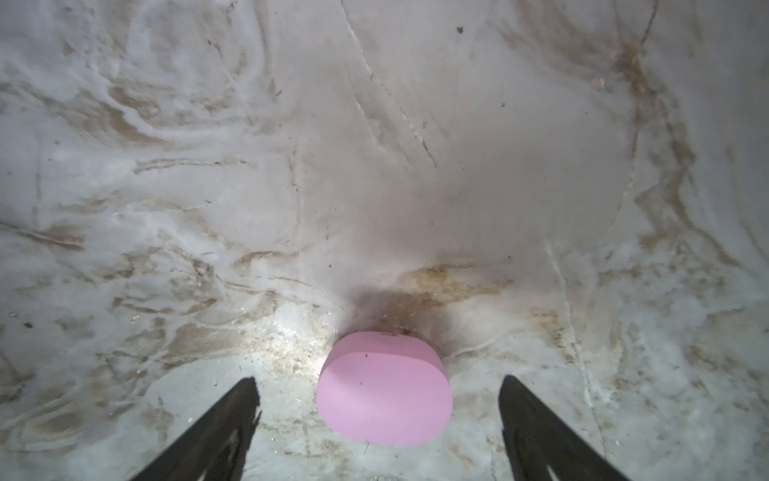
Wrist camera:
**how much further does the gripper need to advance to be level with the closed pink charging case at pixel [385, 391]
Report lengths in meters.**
0.013 m

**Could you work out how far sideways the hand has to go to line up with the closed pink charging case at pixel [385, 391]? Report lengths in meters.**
right by 0.004 m

